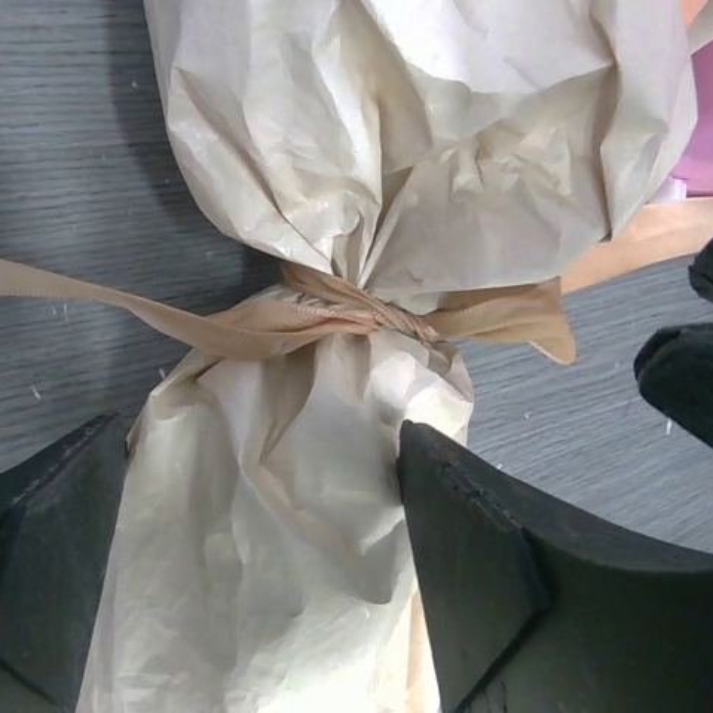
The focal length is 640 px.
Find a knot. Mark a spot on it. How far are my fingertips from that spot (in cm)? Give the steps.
Where the fingertips would meet: pixel (256, 436), depth ≈ 14.9 cm
Knot: pixel (320, 285), depth ≈ 15.9 cm
Ahead = object depth - fingertip depth = 15.9 - 14.9 = 1.0 cm
Right of the fingertips ≈ 1.6 cm
Down from the fingertips ≈ -3.6 cm
Total distance = √(ahead² + right² + down²) = √(1.0² + 1.6² + (-3.6)²) = 4.1 cm
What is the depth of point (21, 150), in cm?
15.9
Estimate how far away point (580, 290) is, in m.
0.261
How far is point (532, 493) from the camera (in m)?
0.100
